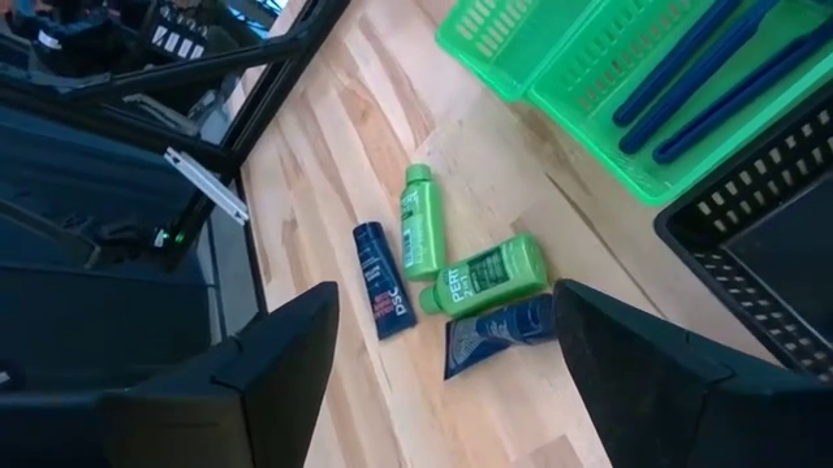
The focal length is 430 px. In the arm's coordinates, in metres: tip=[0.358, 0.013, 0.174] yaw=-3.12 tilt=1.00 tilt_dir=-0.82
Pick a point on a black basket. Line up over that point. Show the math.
Black basket: at (745, 228)
Where the gripper would land: (672, 338)
Offset right in the image ≈ 0.043 m
Offset up in the image ≈ 0.052 m
Image right, in the arm's axes = (cos(yaw), sin(yaw)) = (cos(-3.12), sin(-3.12)) = (-1.000, -0.022)
Image up, in the arm's axes = (-sin(yaw), cos(yaw)) = (0.022, -1.000)
Move = offset right · image right + offset up · image up = 0.043 · (-1.000, -0.022) + 0.052 · (0.022, -1.000) = (-0.042, -0.053) m
Goal = tip + move = (0.358, 0.013) + (-0.042, -0.053) = (0.316, -0.040) m
Length of the move = √((-0.042)² + (-0.053)²) = 0.068 m
Already lined up (within 0.02 m)? 0.068 ≥ 0.02, so no
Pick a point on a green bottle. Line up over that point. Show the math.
Green bottle: at (501, 274)
Where the gripper would land: (672, 338)
Offset right in the image ≈ -0.087 m
Offset up in the image ≈ 0.044 m
Image right, in the arm's axes = (cos(yaw), sin(yaw)) = (cos(-3.12), sin(-3.12)) = (-1.000, -0.022)
Image up, in the arm's axes = (-sin(yaw), cos(yaw)) = (0.022, -1.000)
Move = offset right · image right + offset up · image up = -0.087 · (-1.000, -0.022) + 0.044 · (0.022, -1.000) = (0.088, -0.042) m
Goal = tip + move = (0.358, 0.013) + (0.088, -0.042) = (0.446, -0.029) m
Length of the move = √(0.088² + (-0.042)²) = 0.098 m
Already lined up (within 0.02 m)? 0.098 ≥ 0.02, so no
